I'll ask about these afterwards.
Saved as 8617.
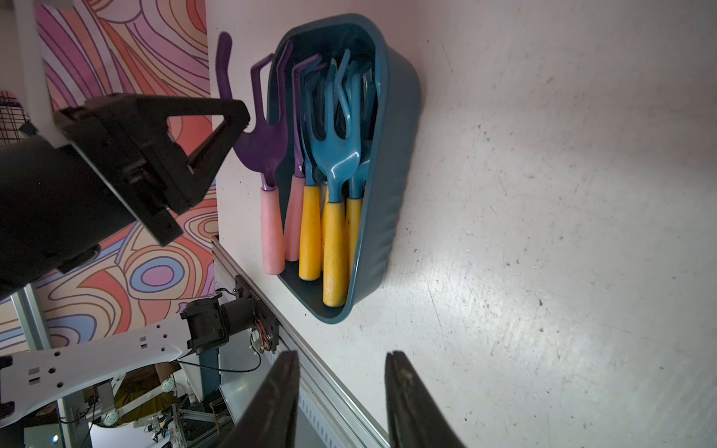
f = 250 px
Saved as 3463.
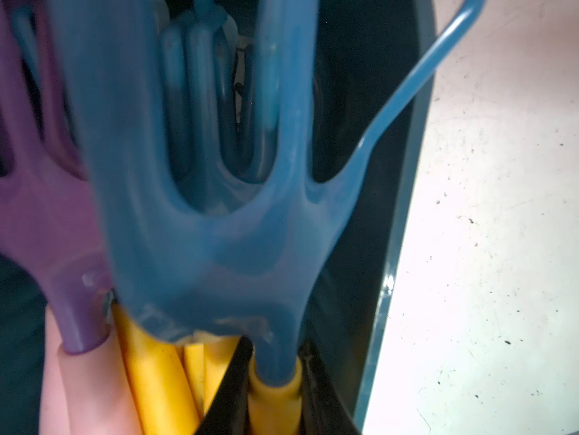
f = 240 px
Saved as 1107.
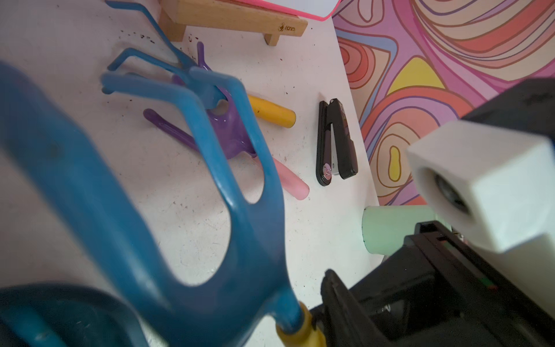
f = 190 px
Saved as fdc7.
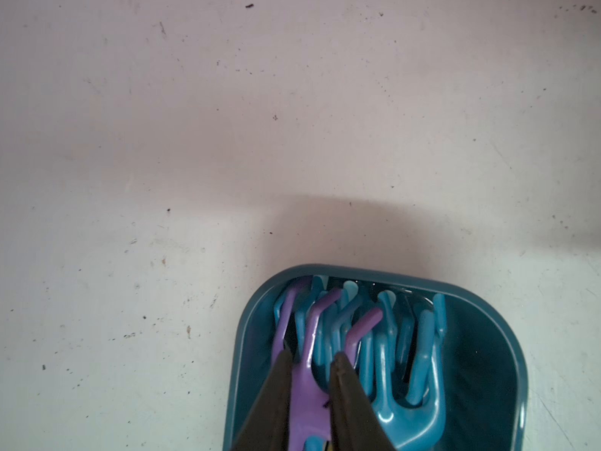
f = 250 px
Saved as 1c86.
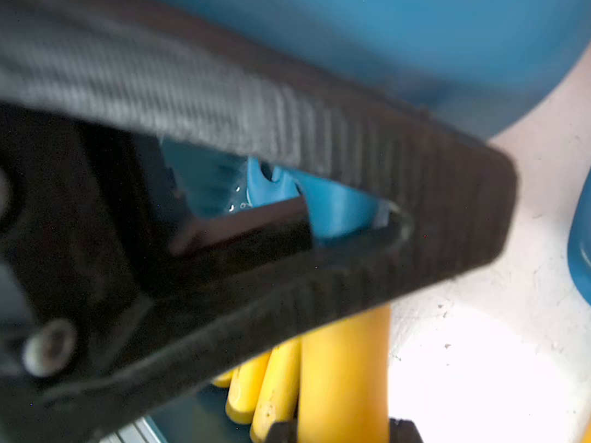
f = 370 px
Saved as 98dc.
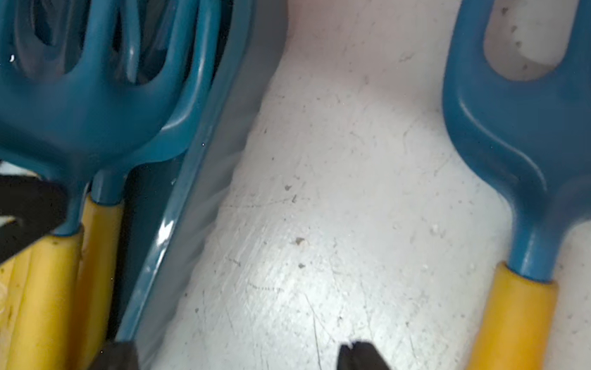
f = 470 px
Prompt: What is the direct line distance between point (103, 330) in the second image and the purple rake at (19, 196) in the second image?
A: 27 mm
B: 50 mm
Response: B

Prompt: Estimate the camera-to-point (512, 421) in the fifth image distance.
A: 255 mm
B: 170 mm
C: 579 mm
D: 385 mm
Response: B

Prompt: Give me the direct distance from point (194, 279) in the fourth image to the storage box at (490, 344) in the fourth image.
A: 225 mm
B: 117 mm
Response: A

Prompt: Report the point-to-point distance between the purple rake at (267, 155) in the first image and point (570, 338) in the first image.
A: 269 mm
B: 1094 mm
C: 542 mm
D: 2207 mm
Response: A

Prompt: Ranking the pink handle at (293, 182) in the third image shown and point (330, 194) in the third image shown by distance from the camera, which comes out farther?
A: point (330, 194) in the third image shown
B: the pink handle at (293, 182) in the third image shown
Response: A

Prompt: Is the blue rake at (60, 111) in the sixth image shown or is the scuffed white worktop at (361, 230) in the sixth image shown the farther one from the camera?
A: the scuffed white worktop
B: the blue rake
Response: A

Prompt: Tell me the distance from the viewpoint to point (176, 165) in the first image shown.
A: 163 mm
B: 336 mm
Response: A

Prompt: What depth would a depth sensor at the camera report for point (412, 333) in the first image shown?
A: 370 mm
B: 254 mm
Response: B

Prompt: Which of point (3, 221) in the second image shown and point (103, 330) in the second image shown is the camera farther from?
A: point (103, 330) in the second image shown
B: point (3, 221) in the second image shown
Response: A

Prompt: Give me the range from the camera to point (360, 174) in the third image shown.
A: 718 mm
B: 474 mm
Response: B

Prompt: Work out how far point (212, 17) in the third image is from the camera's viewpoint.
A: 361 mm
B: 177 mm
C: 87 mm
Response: B

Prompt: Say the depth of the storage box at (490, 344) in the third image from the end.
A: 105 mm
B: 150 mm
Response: B

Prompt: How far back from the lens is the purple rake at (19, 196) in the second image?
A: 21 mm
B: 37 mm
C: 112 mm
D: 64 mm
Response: D

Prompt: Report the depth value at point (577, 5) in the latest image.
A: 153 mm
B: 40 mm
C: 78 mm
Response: A

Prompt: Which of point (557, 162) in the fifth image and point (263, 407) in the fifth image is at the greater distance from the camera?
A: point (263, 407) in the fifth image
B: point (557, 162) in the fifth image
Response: A

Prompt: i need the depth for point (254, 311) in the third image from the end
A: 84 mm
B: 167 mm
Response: B

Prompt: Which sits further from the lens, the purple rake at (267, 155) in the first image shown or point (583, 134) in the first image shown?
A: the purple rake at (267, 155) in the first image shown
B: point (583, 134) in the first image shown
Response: A

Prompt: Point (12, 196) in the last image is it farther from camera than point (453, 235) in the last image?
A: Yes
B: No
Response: B

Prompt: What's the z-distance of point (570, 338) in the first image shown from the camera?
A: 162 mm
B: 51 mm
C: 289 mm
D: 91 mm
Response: A

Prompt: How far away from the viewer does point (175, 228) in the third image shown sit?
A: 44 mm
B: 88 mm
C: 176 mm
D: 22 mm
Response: C

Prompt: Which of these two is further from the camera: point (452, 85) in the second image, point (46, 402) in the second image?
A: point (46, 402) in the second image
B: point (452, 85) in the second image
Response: B

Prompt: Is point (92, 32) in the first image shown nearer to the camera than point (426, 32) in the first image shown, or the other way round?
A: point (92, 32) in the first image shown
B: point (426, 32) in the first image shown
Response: B

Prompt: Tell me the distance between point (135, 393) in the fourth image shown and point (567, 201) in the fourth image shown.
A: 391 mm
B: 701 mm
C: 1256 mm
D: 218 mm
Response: A

